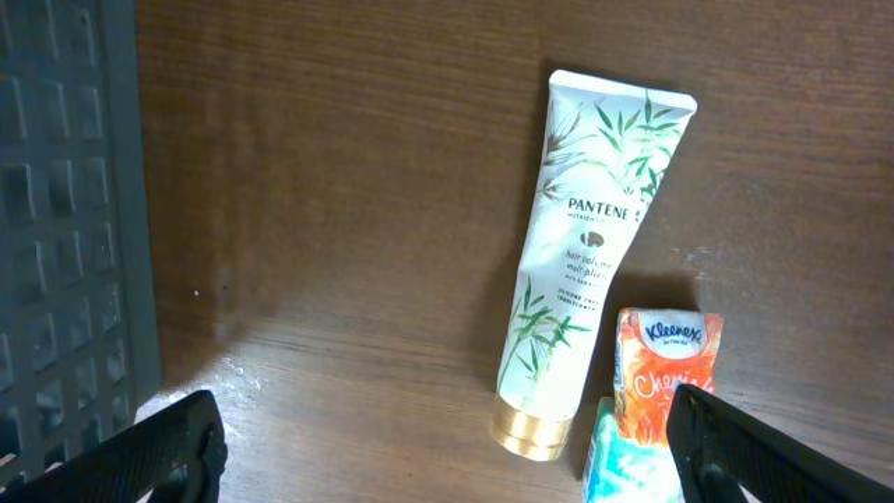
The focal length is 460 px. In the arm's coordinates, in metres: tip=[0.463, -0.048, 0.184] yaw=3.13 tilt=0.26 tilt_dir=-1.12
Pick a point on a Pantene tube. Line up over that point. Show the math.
Pantene tube: pixel (616, 123)
Going straight down, the gripper lands at: (484, 240)
Gap right in the image: about 0.068 m
Gap up in the image: about 0.068 m
Image right, in the arm's axes = (cos(yaw), sin(yaw)) = (cos(3.13), sin(3.13)) = (-1.000, 0.012)
Image up, in the arm's axes = (-sin(yaw), cos(yaw)) = (-0.012, -1.000)
Move = gap right * image right + gap up * image up = 0.068 * (-1.000, 0.012) + 0.068 * (-0.012, -1.000) = (-0.069, -0.067) m
New position = tip + move = (0.463, -0.048) + (-0.069, -0.067) = (0.394, -0.115) m
Length of the move = sqrt((-0.069)^2 + (-0.067)^2) = 0.096 m
Already lined up (within 0.02 m)? 0.096 >= 0.02, so no
